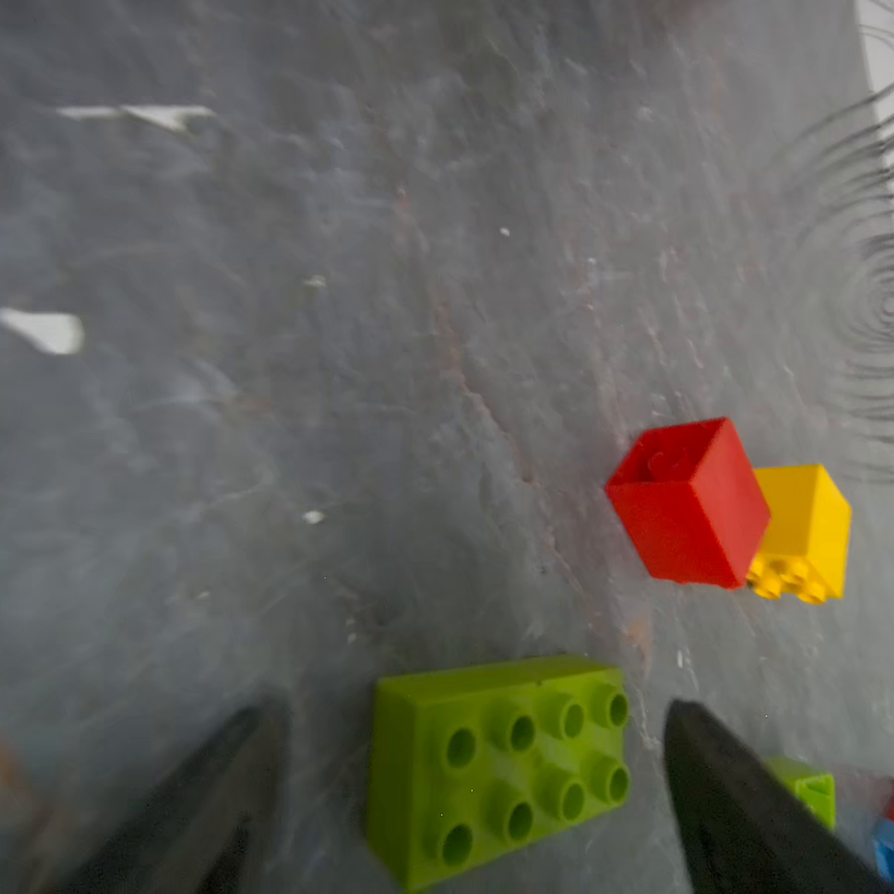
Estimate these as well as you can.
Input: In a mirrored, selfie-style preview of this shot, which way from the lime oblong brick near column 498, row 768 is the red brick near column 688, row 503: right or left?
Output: Left.
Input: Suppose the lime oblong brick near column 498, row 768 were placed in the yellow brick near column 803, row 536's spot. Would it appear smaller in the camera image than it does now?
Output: Yes.
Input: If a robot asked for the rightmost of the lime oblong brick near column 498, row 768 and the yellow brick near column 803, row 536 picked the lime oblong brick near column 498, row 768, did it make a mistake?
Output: Yes.
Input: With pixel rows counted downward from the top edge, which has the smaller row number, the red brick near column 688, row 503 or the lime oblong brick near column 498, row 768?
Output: The red brick.
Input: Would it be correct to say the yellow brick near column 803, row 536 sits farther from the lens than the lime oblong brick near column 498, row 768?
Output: Yes.
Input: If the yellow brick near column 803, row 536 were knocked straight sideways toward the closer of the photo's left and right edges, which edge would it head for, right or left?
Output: Right.
